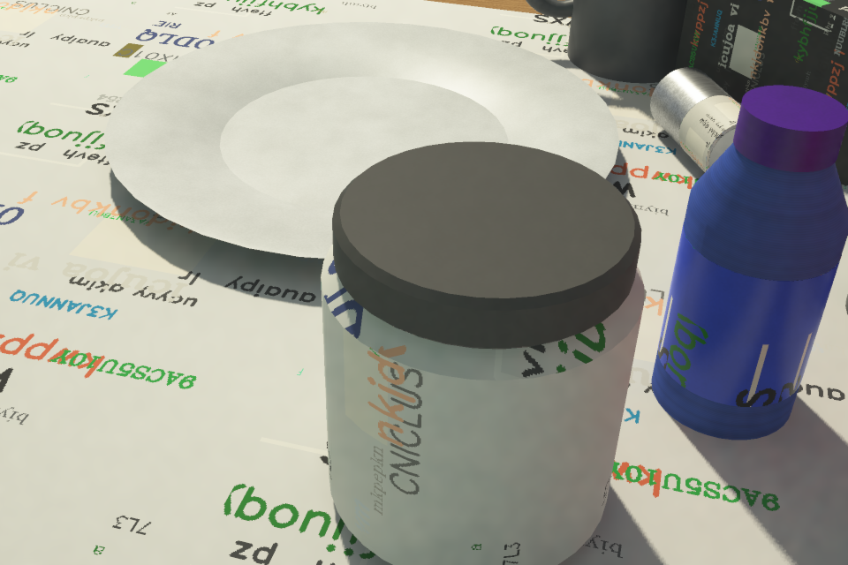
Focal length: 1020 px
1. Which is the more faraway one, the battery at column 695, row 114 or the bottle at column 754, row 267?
The battery.
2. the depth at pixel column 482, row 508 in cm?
Around 27 cm.
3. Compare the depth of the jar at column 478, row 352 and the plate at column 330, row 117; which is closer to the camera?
The jar.
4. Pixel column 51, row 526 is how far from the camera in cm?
Around 30 cm.
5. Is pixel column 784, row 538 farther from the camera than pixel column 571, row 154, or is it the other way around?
Pixel column 571, row 154.
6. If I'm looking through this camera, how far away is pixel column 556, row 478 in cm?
Around 27 cm.
